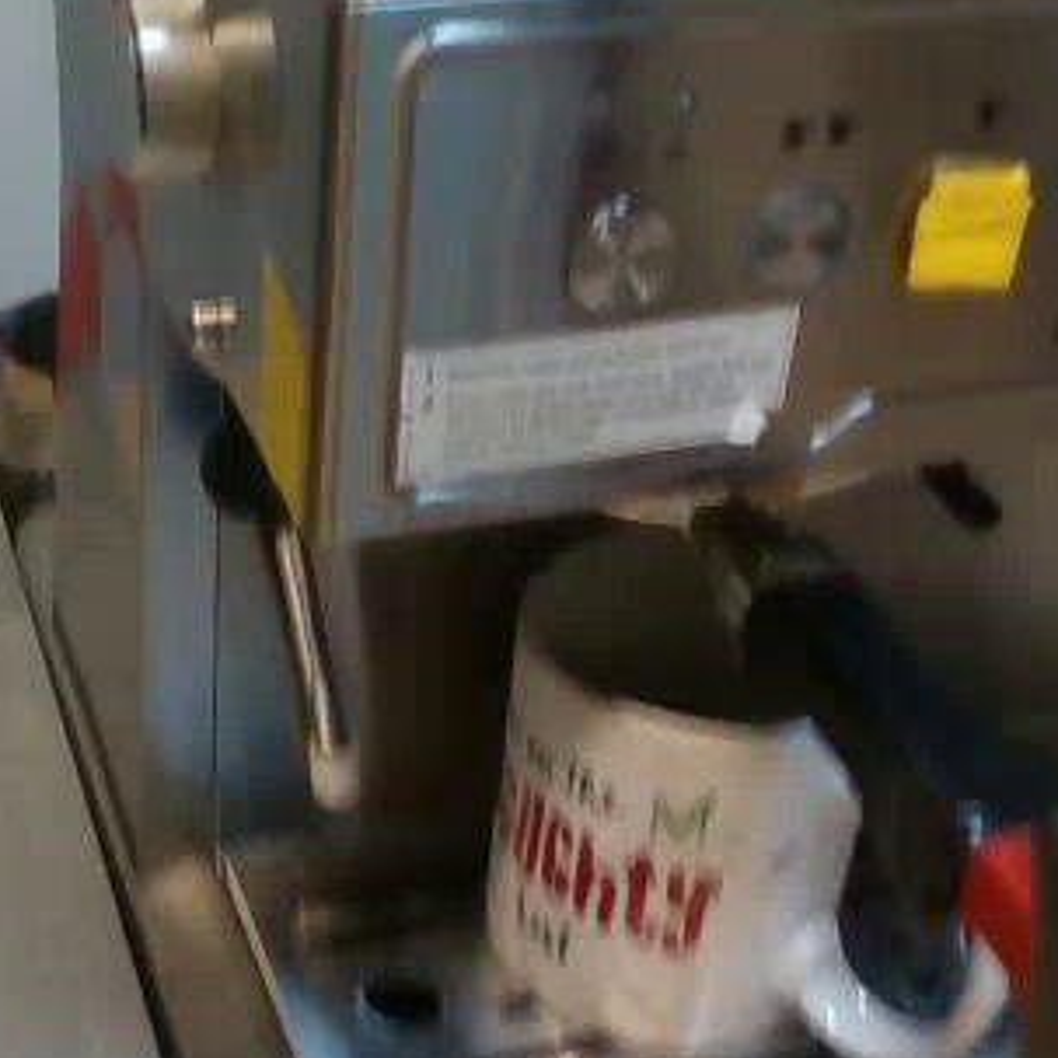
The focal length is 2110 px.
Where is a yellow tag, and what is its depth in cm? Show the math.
Pixel: (972, 221)
Edge pixels: (966, 293), (972, 161)
Span in the image = √((972 − 966)² + (293 − 161)²) = 132 px
Physical span ≈ 2.3 cm
Distance = focal length × physical span / span in the image = 2110 × 2.3 / 132 = 36.8 cm
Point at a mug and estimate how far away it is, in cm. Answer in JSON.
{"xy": [651, 850], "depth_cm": 44.5}
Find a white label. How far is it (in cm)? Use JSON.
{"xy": [598, 396], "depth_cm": 34.7}
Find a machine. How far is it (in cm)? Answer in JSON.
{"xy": [529, 82], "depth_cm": 31.3}
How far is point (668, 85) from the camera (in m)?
0.32
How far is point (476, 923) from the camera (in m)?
0.51
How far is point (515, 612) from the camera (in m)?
0.51
